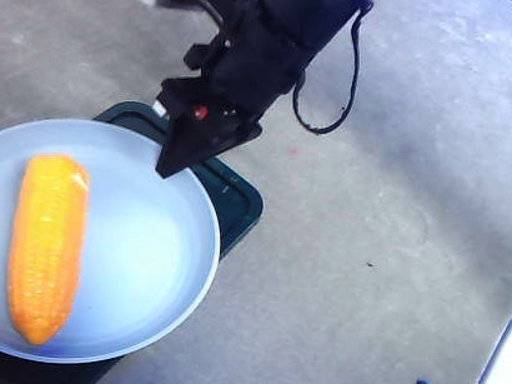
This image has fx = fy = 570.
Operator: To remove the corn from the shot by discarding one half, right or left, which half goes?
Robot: Left
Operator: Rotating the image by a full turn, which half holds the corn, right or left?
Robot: Left
